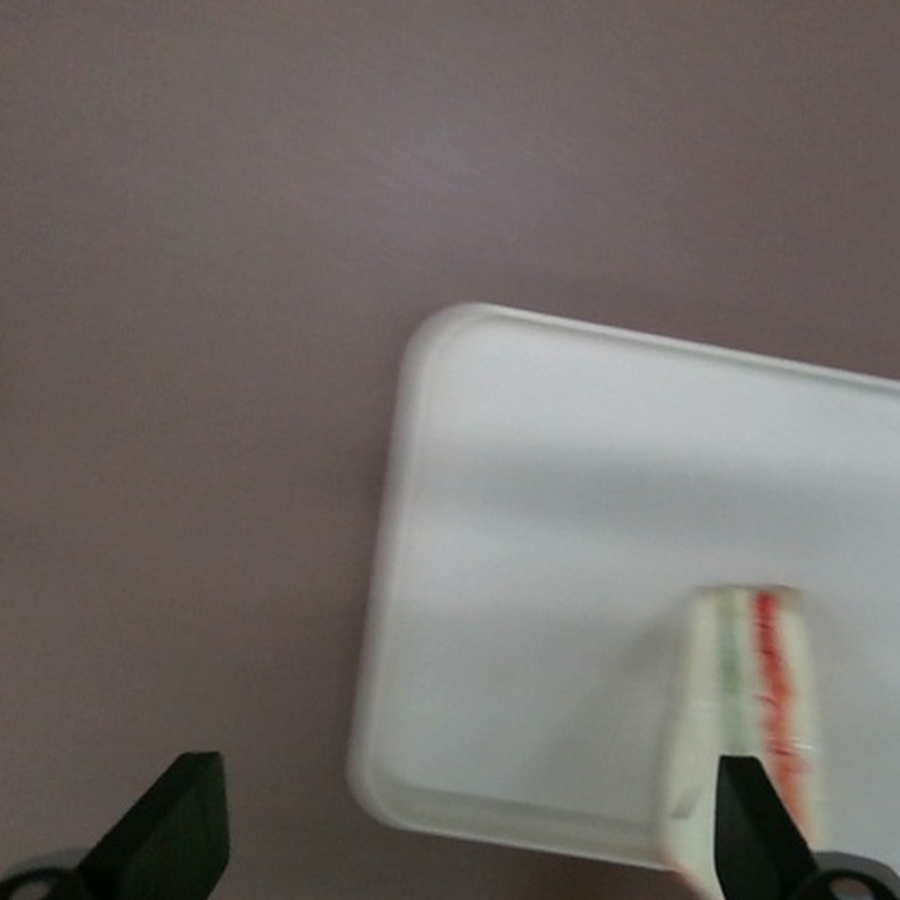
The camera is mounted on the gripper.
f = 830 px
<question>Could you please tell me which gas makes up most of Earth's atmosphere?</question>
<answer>Nitrogen</answer>
<question>Where does the sandwich at x=757, y=682 sit, left or right, with respect to the gripper? Use a full sentence.</question>
<answer>Horizontally, the sandwich at x=757, y=682 is offset from the gripper to the right.</answer>
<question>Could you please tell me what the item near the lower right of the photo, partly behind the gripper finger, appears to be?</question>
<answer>It appears to be a wedge-shaped sandwich with white bread and green and red layers.</answer>
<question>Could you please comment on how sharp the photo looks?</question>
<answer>The photo is rather soft and blurry, with little fine detail.</answer>
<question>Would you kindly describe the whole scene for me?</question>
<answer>A white rectangular tray with rounded corners sits on a plain brownish surface, and it extends past the right edge of the view. What looks like a sandwich with green and red layers lies at the lower right, overlapping the tray's edge in the view. Two dark gripper fingers reach in from the bottom of the picture.</answer>
<question>Work out how far the tray at x=556, y=513 is from the camera's viewpoint. No need to be exact. Use a full sentence.</question>
<answer>Measured from the camera, the tray at x=556, y=513 is 0.39 metres away.</answer>
<question>does the gripper's pointing line pass within 0.0097 metres of the tray at x=556, y=513
(yes/no)</question>
<answer>No.</answer>
